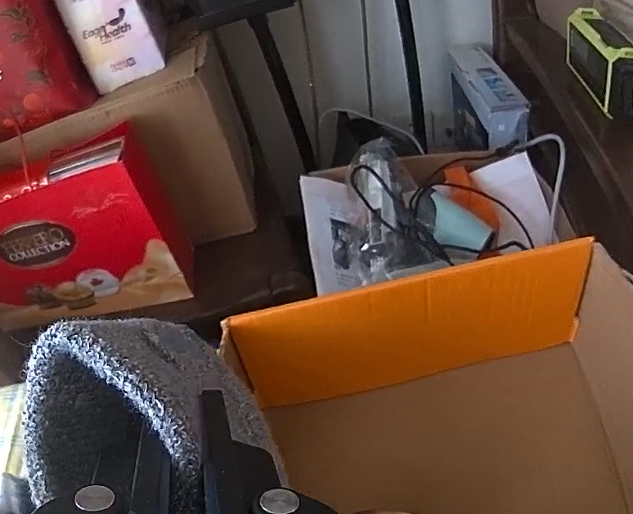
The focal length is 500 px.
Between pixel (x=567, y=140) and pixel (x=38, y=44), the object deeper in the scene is pixel (x=567, y=140).
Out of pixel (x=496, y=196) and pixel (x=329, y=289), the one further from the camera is pixel (x=496, y=196).
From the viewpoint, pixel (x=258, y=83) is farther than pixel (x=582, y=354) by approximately 21.0 inches.
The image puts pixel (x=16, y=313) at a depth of 24.6 inches.
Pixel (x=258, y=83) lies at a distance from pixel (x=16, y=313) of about 21.9 inches.
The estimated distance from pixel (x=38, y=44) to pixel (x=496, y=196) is 23.9 inches.
